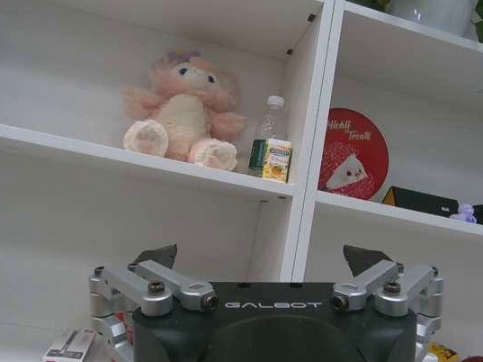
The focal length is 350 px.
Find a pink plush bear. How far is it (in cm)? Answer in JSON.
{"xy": [187, 122], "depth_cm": 66.0}
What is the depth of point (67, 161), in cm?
67.5
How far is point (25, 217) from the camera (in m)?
0.709
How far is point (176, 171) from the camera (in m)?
0.535
